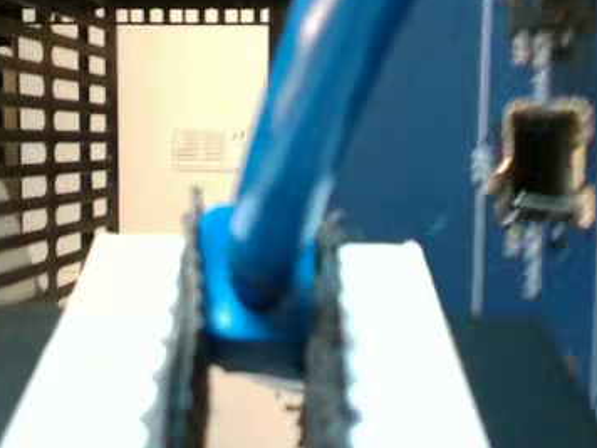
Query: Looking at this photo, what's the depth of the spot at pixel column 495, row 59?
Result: 135 millimeters
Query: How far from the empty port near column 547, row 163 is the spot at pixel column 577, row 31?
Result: 17 millimeters
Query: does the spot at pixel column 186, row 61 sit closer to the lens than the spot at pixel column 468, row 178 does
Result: No
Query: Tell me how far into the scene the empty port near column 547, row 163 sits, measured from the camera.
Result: 135 millimeters
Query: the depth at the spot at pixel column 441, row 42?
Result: 136 millimeters
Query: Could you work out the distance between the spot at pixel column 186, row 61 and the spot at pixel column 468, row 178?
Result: 2893 millimeters
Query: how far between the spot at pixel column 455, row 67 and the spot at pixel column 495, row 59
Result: 5 millimeters
